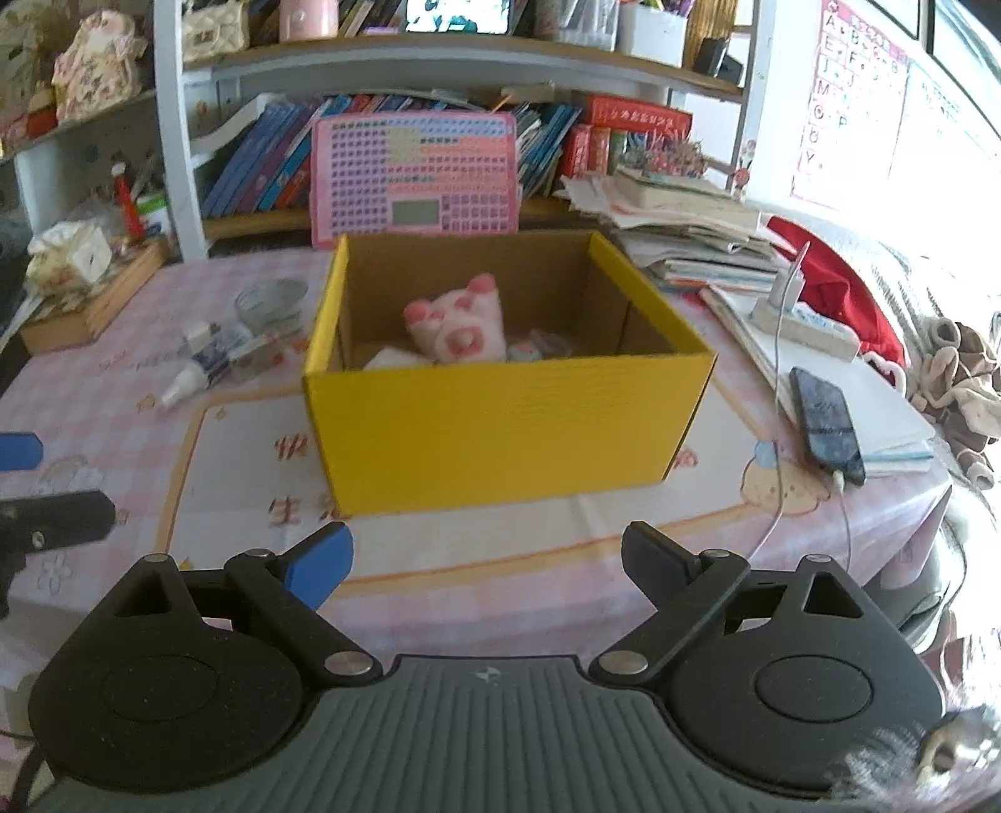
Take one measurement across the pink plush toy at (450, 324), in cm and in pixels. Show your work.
Actual size ≈ 8.2 cm
Edges: (408, 332), (503, 316)
Size in the image = sqrt((503 - 408)^2 + (332 - 316)^2) = 96 px
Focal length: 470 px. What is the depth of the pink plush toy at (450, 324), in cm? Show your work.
Depth = focal length * actual size / size in the image = 470 * 8.2 / 96 = 40.1 cm
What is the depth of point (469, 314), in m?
0.38
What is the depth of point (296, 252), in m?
0.64
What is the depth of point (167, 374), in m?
0.41
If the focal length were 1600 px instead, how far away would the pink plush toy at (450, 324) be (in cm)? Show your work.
Depth = focal length * actual size / size in the image = 1600 * 8.2 / 96 = 136.7 cm
